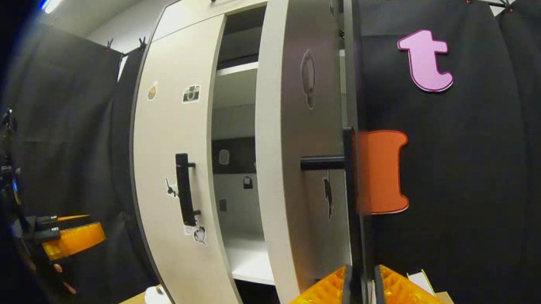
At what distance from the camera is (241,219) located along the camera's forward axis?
2.540ft

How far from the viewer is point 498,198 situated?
22.92 inches

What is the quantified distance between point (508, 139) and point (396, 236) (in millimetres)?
603

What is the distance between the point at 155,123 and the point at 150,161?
8.8cm

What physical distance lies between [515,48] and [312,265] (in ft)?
3.96

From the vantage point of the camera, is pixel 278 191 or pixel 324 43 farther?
pixel 324 43

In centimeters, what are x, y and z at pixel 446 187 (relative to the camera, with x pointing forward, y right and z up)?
(67.6, 58.4, -14.2)

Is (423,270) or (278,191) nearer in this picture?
(278,191)

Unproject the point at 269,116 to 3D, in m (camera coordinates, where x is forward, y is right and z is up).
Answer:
(0.129, -0.001, 0.020)

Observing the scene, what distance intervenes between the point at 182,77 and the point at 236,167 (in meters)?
0.40

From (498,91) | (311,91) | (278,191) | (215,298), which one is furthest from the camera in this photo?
(498,91)

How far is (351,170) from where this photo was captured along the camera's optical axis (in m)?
0.13

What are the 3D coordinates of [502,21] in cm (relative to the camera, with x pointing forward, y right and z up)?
(62.3, 99.8, 74.9)

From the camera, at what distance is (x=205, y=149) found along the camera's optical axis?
1.415 feet

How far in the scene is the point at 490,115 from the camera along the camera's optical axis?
631 millimetres

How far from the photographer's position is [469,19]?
2.256 ft

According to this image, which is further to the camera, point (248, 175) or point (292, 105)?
point (248, 175)

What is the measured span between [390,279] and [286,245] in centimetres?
6.3

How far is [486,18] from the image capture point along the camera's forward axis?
0.66 metres

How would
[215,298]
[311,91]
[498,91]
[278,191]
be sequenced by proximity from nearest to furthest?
[278,191]
[311,91]
[215,298]
[498,91]

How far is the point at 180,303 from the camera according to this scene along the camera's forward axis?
0.50m

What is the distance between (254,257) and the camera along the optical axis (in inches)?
21.05

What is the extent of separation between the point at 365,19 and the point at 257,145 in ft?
3.42
